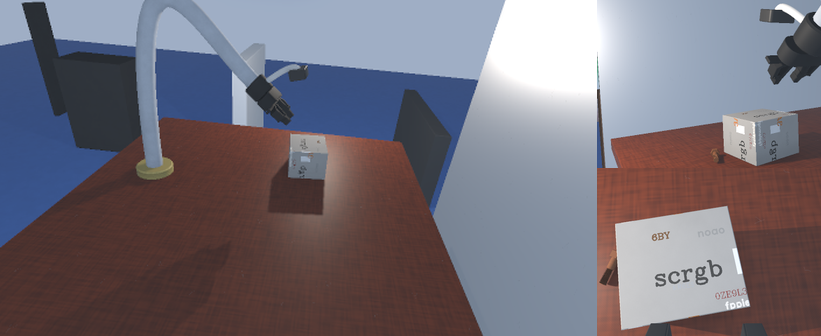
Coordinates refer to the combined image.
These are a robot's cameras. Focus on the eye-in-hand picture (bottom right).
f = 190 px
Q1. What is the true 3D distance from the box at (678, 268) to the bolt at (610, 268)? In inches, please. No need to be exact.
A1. 5 inches

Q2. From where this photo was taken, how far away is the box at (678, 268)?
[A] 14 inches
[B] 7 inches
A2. [B]

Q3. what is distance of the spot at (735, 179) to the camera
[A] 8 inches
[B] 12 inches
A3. [B]

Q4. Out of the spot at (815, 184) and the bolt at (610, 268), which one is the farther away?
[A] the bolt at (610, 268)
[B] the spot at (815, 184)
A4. [B]

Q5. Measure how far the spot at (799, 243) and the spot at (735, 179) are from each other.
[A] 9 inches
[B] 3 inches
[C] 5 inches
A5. [C]

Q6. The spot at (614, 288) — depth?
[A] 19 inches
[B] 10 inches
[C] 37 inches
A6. [B]

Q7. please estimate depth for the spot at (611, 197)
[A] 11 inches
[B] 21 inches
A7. [A]

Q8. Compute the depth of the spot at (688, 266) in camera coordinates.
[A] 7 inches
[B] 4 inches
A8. [A]

